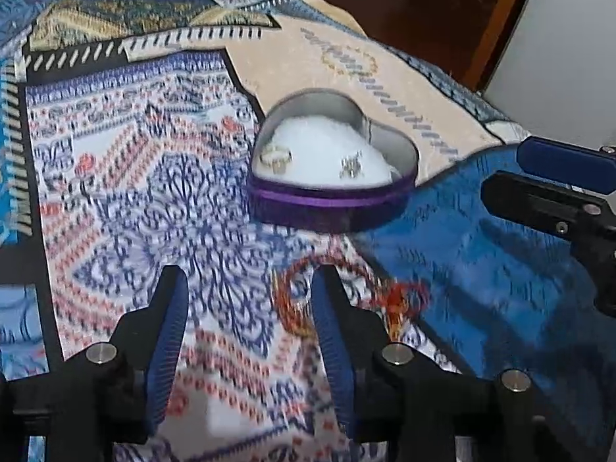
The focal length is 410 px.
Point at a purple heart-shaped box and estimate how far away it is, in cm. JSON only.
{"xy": [321, 210], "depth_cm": 21.2}
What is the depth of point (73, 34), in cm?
30.5
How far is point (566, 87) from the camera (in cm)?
89.7
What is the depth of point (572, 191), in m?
0.114
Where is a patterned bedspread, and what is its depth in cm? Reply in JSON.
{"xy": [47, 129], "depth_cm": 25.6}
